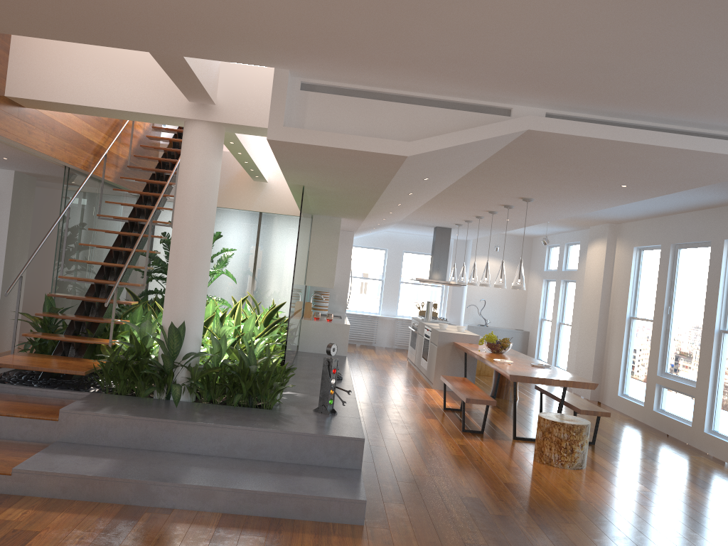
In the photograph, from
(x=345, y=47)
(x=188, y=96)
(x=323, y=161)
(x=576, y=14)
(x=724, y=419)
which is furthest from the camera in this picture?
(x=724, y=419)

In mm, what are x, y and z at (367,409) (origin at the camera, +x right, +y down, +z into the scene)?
(36, 1548, 7167)

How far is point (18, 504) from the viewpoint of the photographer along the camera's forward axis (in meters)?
3.57

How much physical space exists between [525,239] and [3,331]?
32.2 ft

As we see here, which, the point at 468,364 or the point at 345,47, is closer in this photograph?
the point at 345,47

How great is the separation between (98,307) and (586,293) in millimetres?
7380

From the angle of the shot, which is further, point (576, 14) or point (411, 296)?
point (411, 296)

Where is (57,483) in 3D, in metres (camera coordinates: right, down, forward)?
(-1.80, 1.23, 3.70)

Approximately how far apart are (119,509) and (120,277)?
89.4 inches

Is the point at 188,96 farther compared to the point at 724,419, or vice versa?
the point at 724,419

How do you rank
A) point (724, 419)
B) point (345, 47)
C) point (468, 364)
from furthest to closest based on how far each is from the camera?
point (468, 364)
point (724, 419)
point (345, 47)

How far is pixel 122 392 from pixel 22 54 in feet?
8.96

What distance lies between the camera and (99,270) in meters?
6.32

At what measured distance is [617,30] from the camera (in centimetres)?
281

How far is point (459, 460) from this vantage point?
5.47 meters

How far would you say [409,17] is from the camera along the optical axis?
291 cm

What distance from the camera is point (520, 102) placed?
4008 mm

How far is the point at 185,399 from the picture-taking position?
16.4 ft

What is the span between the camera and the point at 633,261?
898cm

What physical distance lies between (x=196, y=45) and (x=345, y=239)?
7.68m

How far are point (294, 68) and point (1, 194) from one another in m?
5.90

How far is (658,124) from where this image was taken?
414 centimetres

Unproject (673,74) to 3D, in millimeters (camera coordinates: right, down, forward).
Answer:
(1597, -1025, 3251)
